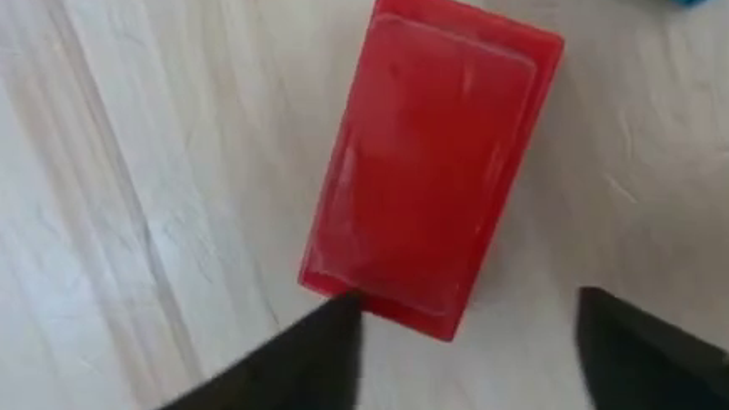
From end to end, how long is the red block at (430, 155) in mm?
Around 59 mm.
Hey, how wide's the red block at (430, 155) in mm?
Around 34 mm.
What depth would a depth sensor at the camera report for the red block at (430, 155) in mm?
Around 99 mm.
